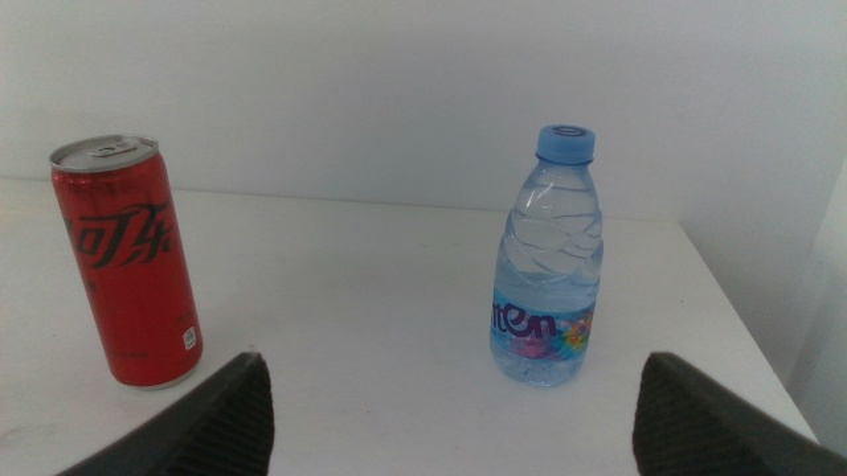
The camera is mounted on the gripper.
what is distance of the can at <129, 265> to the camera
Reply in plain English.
Along the camera's viewing axis, the can at <129, 265> is 33.1 centimetres out.

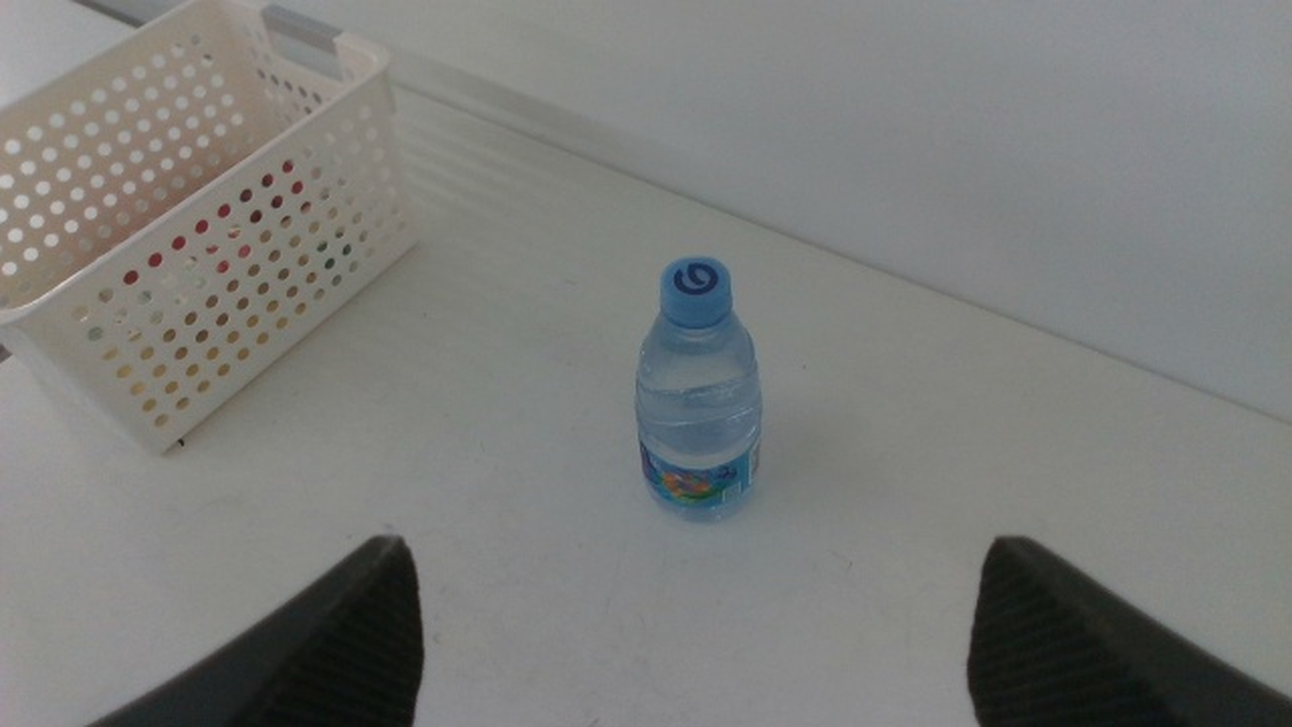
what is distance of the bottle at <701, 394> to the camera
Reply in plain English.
Along the camera's viewing axis, the bottle at <701, 394> is 42.4 centimetres out.

